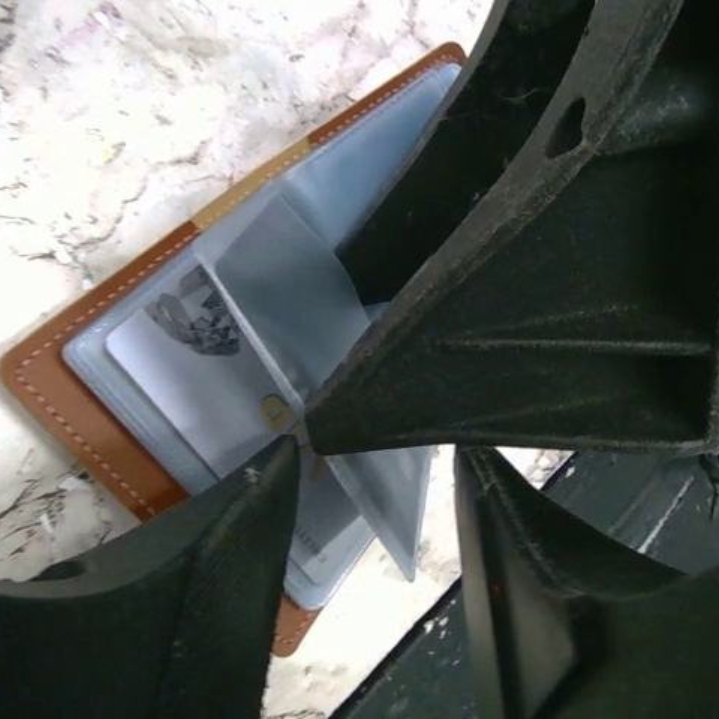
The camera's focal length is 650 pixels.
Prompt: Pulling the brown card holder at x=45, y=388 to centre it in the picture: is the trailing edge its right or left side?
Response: left

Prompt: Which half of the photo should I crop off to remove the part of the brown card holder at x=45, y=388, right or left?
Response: left

